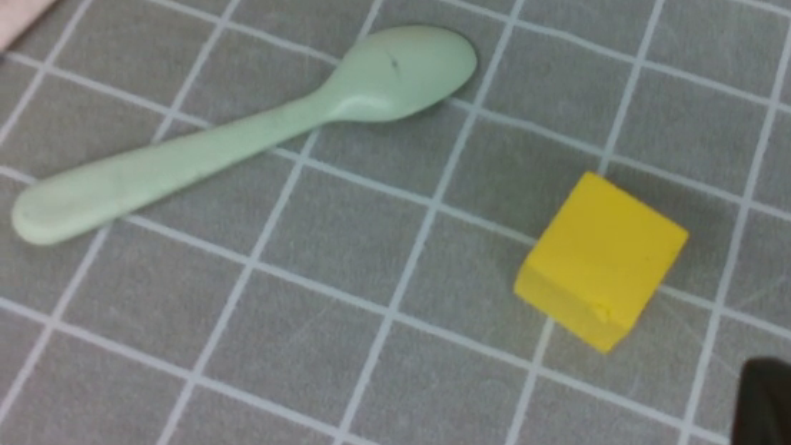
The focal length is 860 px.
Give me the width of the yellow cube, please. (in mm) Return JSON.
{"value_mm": 34}
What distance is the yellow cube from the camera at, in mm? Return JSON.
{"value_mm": 247}
